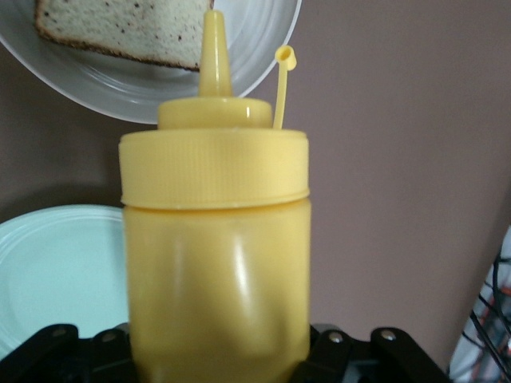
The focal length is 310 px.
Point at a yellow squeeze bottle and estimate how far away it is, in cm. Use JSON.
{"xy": [215, 181], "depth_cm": 7.5}
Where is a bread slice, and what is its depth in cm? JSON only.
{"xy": [158, 32], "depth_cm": 20.4}
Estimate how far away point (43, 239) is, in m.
0.23
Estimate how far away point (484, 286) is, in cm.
45.1
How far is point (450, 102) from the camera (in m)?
0.31
